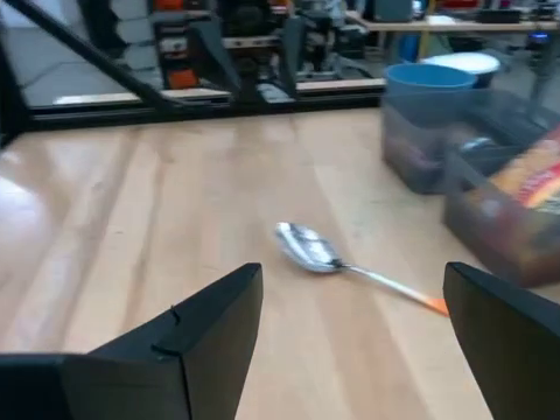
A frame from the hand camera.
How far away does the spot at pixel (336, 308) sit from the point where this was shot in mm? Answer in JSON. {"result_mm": 298}
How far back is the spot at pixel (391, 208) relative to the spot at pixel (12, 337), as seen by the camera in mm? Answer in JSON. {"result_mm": 122}
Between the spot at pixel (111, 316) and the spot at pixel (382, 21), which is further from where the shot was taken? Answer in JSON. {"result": "spot at pixel (382, 21)"}
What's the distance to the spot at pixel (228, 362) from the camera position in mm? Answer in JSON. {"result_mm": 80}
